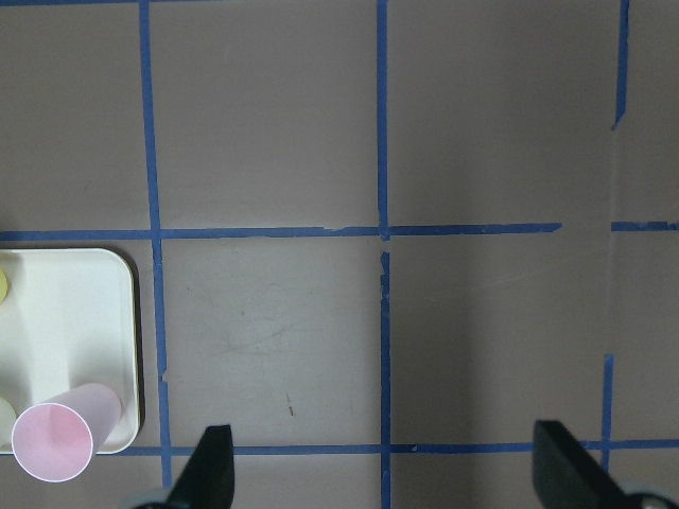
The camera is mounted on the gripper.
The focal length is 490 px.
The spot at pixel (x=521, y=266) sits 52 centimetres from the camera.
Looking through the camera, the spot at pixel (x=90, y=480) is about 55 centimetres away.
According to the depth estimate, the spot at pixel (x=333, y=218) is 51 centimetres from the camera.
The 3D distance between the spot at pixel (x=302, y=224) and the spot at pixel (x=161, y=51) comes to 23 centimetres.
